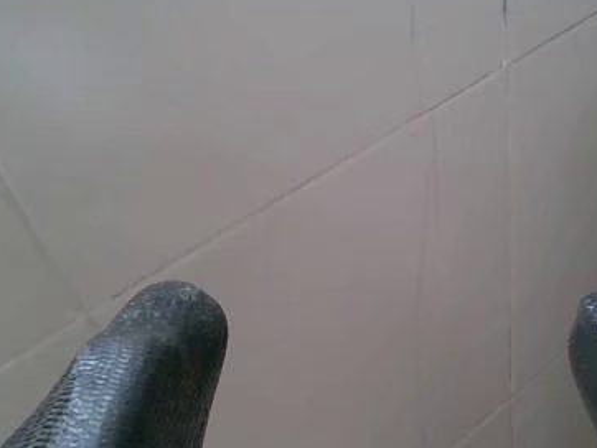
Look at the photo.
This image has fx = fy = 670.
**Question:** How much distance separates the camera from the spot at pixel <14, 234>? No need to be exact.
**Answer:** 20 cm

**Question:** Work out how far the spot at pixel <493, 259> is from the spot at pixel <277, 134>. No need to be exact.
**Answer:** 17 cm

**Question:** depth from camera for the spot at pixel <83, 391>
No need to be exact.
**Answer:** 7 cm

**Question:** What is the distance between the camera and the spot at pixel <488, 45>? No need to be exact.
**Answer:** 28 cm

**Question:** The spot at pixel <513, 379> vs the spot at pixel <277, 134>: is the first one nearer the camera?
**Answer:** Nope

**Question:** Depth reading at the spot at pixel <165, 173>? No need to be exact.
**Answer:** 22 cm

**Question:** How far back from the lens is the spot at pixel <493, 259>? No need to be exact.
**Answer:** 35 cm

